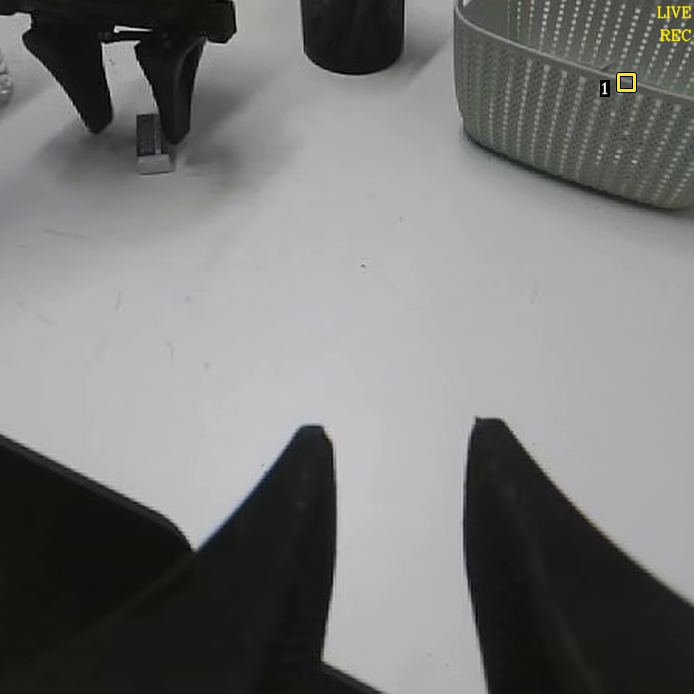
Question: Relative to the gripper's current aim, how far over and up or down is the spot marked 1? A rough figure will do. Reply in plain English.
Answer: Approximately 5 inches right and 1 inch up.

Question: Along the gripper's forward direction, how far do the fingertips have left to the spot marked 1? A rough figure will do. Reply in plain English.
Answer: Roughly 13 inches ahead of the tips.

